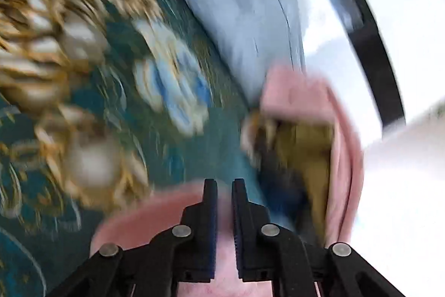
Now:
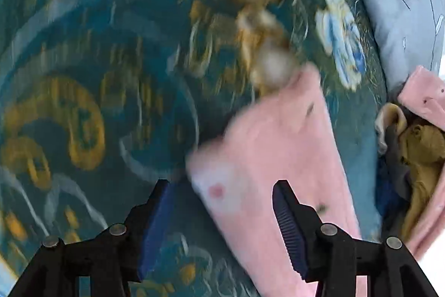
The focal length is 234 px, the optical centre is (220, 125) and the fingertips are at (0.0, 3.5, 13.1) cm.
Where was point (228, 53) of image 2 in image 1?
[36, 176]
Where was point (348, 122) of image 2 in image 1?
[202, 166]
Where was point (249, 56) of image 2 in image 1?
[58, 168]
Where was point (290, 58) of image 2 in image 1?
[109, 145]
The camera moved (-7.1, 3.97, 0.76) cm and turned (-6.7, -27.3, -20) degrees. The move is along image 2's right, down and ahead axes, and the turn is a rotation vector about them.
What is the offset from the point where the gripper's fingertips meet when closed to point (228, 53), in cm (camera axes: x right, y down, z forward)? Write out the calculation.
In image 1: (36, 176)
Lens distortion: too large to triangulate
Estimated depth ≈ 17.4 cm
Right of the camera = (x − centre x) × depth / focal length = (228 − 220) × 17.4 / 234 = 0.6 cm
Down from the camera = (y − centre y) × depth / focal length = (53 − 125) × 17.4 / 234 = -5.4 cm
From the fingertips = (right, down, depth) − fingertips = (0.6, -5.4, 17.4) − (0.0, 3.5, 13.1) = (0.6, -8.9, 4.3) cm
If I closed now, would that point be between the fingertips? no
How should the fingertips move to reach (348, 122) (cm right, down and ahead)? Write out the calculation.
In image 1: (202, 166)
Lens distortion: too large to triangulate
Estimated depth ≈ 29.9 cm
Right of the camera ≈ 18.4 cm
Down from the camera ≈ -0.4 cm
From the fingertips = (right, down, depth) − fingertips = (18.4, -0.4, 29.9) − (0.0, 3.5, 13.1) = (18.4, -3.9, 16.8) cm
If I closed now, would that point be between the fingertips? no
